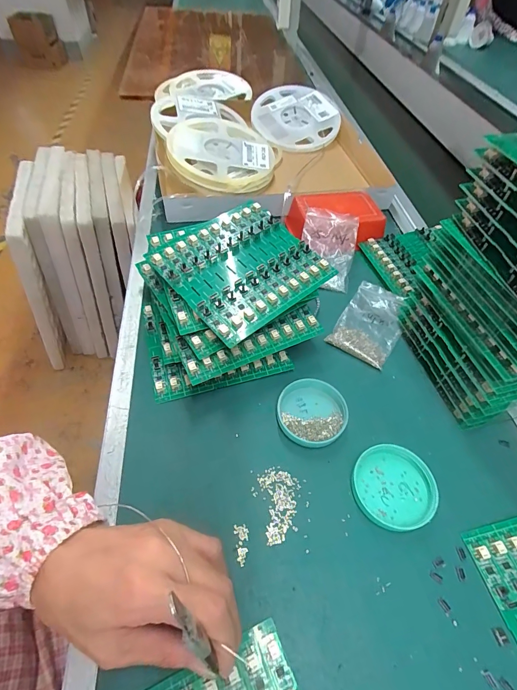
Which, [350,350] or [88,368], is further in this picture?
[88,368]

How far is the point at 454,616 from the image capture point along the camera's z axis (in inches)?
9.51

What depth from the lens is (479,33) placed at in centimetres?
129.4

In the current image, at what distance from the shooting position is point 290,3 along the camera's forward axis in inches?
44.50

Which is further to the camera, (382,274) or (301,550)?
(382,274)

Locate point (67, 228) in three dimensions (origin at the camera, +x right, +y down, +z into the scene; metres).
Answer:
(-0.477, -0.291, 0.881)

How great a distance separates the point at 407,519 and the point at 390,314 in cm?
22.4

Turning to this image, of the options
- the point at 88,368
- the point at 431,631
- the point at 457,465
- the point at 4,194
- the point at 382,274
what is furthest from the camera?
the point at 4,194

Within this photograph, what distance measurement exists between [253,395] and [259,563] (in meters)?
0.14

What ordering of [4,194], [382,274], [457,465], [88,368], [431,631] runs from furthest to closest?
[4,194], [88,368], [382,274], [457,465], [431,631]

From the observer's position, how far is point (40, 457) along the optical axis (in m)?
0.28

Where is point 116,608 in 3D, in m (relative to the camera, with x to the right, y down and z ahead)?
(-0.073, 0.136, 0.180)

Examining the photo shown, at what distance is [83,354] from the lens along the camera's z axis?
1249 mm

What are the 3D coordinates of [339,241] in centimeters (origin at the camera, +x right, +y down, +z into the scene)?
(10.5, -13.3, 45.4)

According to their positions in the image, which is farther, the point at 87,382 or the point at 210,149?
the point at 87,382

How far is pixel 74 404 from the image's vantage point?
1247 millimetres

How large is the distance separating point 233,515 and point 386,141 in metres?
1.57

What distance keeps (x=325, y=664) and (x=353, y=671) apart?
0.060 feet

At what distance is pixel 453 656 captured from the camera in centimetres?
22.9

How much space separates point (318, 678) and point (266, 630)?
0.135ft

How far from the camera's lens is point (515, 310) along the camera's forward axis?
0.26 metres

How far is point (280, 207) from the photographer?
518mm

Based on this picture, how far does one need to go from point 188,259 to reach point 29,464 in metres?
0.22
